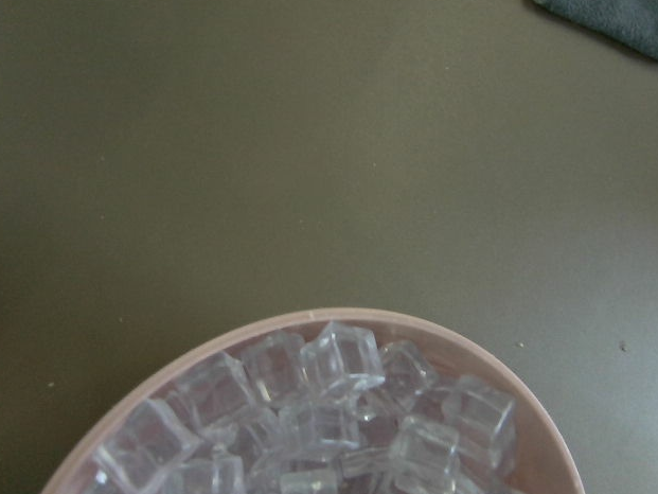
Prompt: Of the spot at (56, 239) and the spot at (95, 456), which lies nearer to the camera?
Response: The spot at (95, 456)

